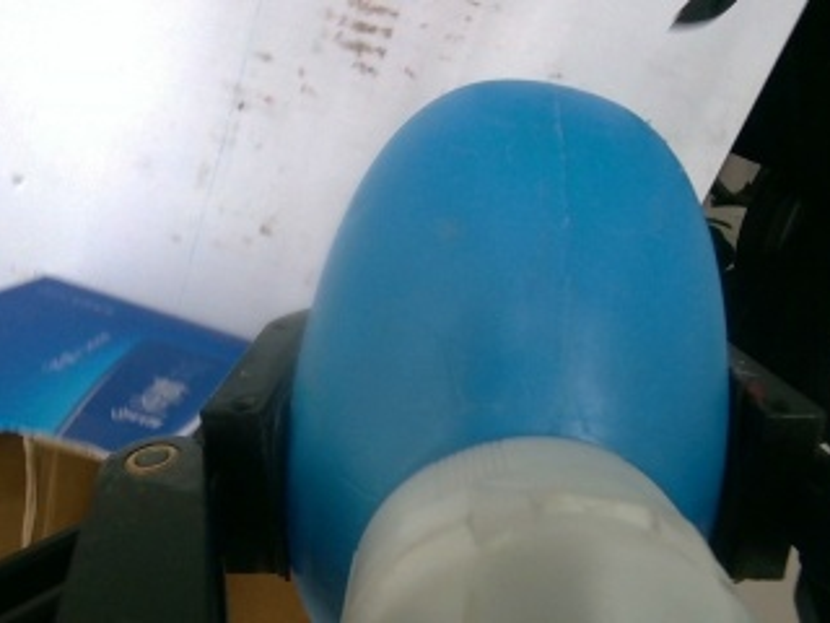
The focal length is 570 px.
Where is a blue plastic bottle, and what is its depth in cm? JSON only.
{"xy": [520, 317], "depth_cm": 7.0}
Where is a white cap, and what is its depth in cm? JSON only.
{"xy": [527, 533], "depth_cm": 5.0}
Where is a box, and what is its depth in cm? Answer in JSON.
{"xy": [45, 372], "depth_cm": 26.5}
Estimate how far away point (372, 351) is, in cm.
7.4
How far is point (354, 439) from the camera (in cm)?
7.2
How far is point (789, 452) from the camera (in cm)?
7.4
